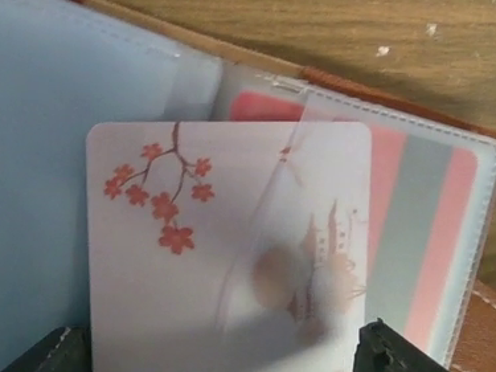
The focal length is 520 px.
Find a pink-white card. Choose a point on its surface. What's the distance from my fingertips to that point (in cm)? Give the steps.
Where the fingertips would meet: at (220, 358), depth: about 9.5 cm
Pink-white card: at (228, 227), depth: about 9.4 cm
Forward = object depth - fingertip depth = 9.4 - 9.5 = -0.1 cm
Right of the fingertips: about 0.1 cm
Down from the fingertips: about -2.4 cm
Distance = sqrt(forward^2 + right^2 + down^2) = sqrt((-0.1)^2 + 0.1^2 + (-2.4)^2) = 2.4 cm
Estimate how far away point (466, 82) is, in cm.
12.9
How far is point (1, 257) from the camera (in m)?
0.085
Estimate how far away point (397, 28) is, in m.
0.119
